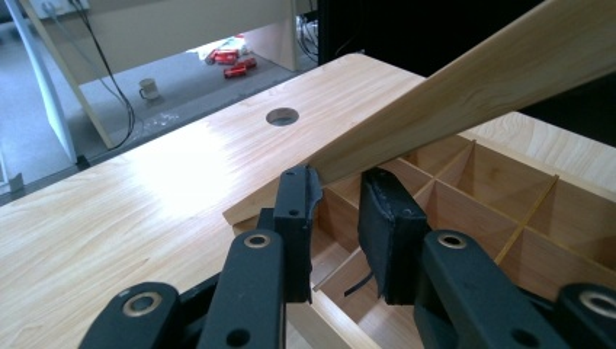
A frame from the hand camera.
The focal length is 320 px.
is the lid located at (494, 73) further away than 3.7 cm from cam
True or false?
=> True.
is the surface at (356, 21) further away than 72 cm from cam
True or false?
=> True.
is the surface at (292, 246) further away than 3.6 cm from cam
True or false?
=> True.
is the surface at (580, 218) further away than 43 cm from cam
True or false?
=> False.
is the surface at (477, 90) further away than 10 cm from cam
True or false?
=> False.
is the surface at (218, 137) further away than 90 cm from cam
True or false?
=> False.
